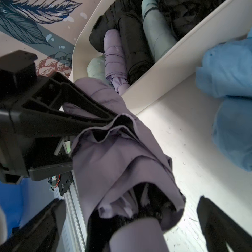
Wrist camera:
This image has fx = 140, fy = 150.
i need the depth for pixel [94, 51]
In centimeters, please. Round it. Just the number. 41
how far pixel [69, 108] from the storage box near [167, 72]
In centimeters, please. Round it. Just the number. 13
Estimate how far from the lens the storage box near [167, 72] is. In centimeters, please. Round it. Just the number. 19
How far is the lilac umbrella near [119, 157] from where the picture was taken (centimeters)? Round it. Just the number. 9
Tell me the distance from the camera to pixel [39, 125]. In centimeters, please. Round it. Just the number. 10
